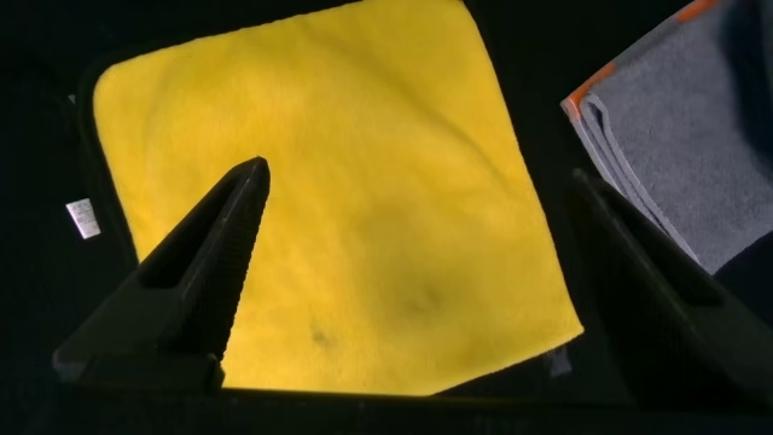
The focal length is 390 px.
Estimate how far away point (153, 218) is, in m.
0.249
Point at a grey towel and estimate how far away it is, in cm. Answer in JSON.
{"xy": [661, 125], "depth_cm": 27.4}
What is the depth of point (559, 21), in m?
0.275
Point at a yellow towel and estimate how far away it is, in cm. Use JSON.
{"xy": [404, 296], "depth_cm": 26.4}
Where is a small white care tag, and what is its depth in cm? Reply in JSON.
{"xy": [81, 210], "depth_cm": 24.9}
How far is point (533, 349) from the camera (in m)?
0.267
